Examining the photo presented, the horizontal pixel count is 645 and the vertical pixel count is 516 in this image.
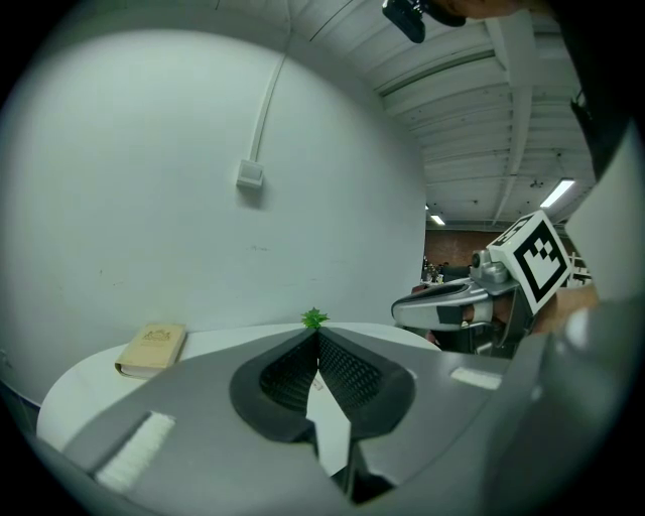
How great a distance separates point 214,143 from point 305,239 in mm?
532

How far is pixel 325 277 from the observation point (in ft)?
2.509

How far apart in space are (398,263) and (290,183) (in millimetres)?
1106

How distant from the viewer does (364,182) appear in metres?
0.877

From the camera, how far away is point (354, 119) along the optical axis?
78.4cm

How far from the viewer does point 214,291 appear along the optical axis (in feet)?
1.554

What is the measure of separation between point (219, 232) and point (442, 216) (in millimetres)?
5884

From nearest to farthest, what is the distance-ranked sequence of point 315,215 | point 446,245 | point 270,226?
point 270,226
point 315,215
point 446,245

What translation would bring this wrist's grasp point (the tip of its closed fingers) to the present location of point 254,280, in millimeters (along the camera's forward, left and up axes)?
(450, 259, -41)

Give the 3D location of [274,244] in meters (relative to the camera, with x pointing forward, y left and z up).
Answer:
(0.594, 0.178, 0.049)

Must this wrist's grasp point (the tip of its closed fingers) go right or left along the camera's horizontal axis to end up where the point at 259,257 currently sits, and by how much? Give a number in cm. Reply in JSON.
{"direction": "left", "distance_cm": 23.8}

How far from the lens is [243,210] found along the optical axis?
0.508m

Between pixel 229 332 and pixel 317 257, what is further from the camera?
pixel 317 257

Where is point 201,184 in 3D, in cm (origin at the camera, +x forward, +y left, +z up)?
(40.9, 39.9, 24.3)

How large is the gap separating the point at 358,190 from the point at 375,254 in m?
0.439

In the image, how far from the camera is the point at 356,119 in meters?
0.795

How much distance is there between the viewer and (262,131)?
1.624 ft

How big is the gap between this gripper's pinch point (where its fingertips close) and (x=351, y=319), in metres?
0.915

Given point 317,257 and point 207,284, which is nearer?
point 207,284

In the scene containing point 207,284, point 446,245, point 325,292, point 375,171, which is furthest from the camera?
point 446,245

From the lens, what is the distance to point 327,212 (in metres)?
0.729

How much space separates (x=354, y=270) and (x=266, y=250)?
21.00 inches

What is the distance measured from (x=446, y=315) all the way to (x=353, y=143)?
1.018 meters

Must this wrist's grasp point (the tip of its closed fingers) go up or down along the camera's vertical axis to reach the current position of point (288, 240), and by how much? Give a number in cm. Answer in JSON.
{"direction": "up", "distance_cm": 12.1}

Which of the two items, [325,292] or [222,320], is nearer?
[222,320]

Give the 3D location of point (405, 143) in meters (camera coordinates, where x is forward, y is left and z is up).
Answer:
(1.243, -0.907, 1.184)

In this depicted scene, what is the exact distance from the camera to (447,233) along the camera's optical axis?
4370mm
